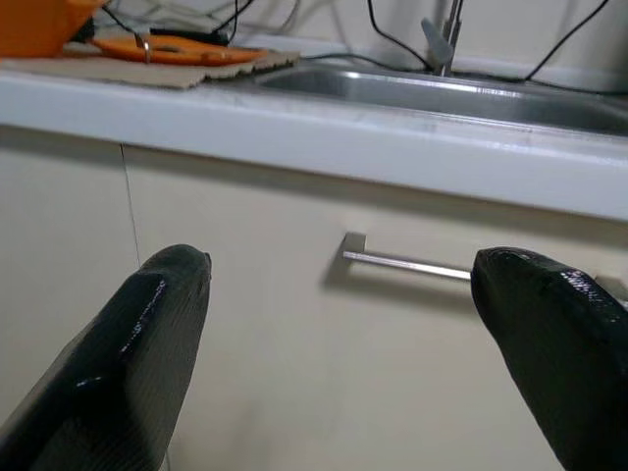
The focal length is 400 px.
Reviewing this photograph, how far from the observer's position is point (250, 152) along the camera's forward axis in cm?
26.7

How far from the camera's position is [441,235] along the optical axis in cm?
27.6

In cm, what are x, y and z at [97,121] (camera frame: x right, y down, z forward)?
(-15.4, -7.9, 28.1)

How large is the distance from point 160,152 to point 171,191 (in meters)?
0.03

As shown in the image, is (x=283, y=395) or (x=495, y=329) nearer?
(x=495, y=329)

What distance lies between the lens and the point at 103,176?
32.2 cm

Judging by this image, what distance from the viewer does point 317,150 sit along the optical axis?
256mm

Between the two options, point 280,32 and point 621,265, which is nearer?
point 621,265

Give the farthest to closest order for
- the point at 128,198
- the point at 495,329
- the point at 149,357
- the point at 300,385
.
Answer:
1. the point at 300,385
2. the point at 128,198
3. the point at 495,329
4. the point at 149,357

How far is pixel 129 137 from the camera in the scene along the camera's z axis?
11.07 inches

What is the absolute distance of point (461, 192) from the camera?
0.811 feet

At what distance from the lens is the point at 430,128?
0.839 ft

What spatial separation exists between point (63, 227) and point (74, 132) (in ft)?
0.36

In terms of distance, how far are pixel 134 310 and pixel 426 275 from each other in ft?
0.75

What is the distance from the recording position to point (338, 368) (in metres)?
0.37

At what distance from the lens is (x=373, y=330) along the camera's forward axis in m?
0.34

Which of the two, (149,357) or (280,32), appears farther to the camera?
(280,32)

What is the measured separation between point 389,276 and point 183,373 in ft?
0.79

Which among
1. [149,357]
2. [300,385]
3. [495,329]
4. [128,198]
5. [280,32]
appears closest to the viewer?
[149,357]

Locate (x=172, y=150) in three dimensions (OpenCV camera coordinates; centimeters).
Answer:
(-10.6, -6.1, 29.6)

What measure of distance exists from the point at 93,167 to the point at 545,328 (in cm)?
33.9

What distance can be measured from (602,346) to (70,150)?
36.1cm

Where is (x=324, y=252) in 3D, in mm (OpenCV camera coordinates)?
(8, 16, 310)
